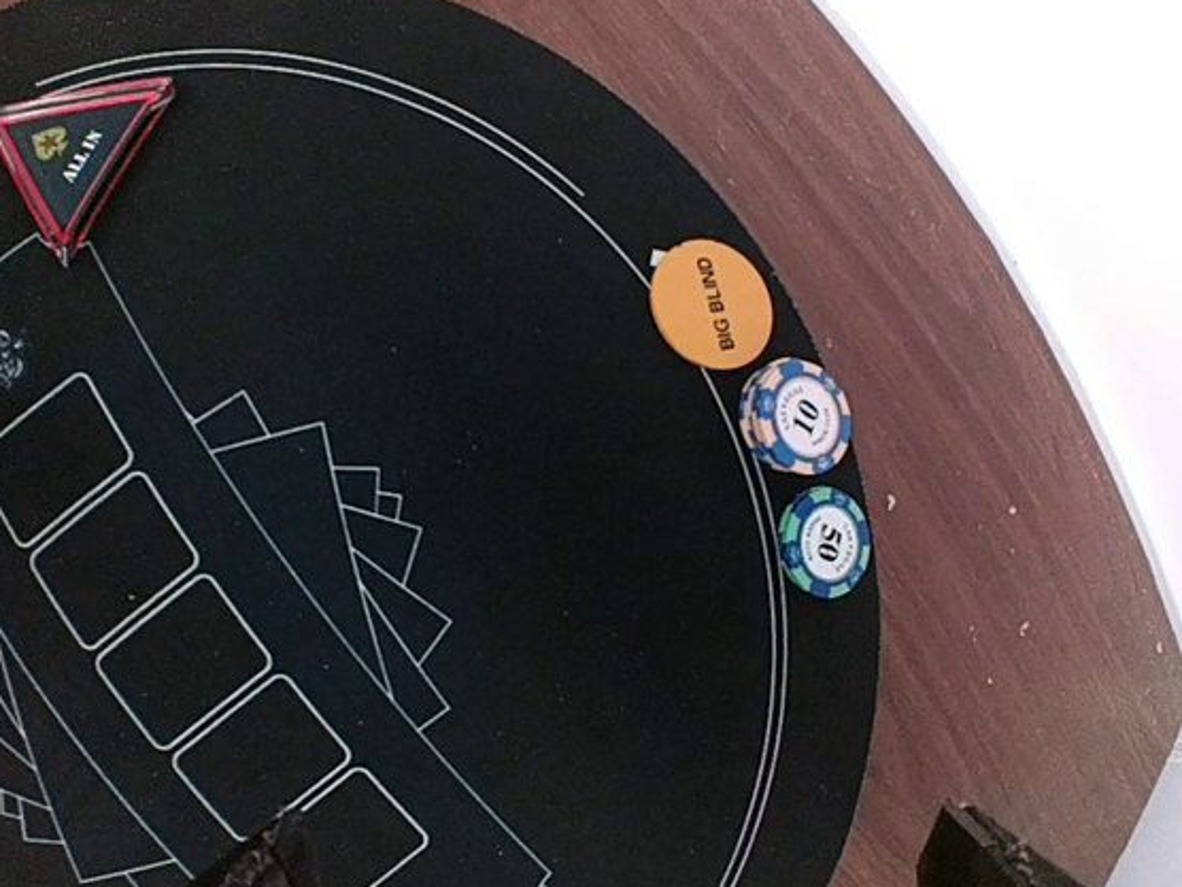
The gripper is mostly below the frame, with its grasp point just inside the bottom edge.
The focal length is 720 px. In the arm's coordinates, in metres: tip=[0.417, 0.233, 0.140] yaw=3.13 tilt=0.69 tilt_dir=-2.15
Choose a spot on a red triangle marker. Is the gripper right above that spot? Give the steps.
Red triangle marker: pixel (69, 143)
Where the gripper would land: (460, 722)
Gap right in the image ≈ -0.140 m
Gap up in the image ≈ 0.173 m
Image right, in the arm's axes = (cos(yaw), sin(yaw)) = (cos(3.13), sin(3.13)) = (-1.000, 0.012)
Image up, in the arm's axes = (-sin(yaw), cos(yaw)) = (-0.012, -1.000)
Move = gap right × image right + gap up × image up = -0.140 × (-1.000, 0.012) + 0.173 × (-0.012, -1.000) = (0.138, -0.175) m
New position = tip + move = (0.417, 0.233) + (0.138, -0.175) = (0.555, 0.058) m
Length of the move = √(0.138² + (-0.175)²) = 0.223 m
Lined up (within 0.02 m)? 0.223 ≥ 0.02, so no
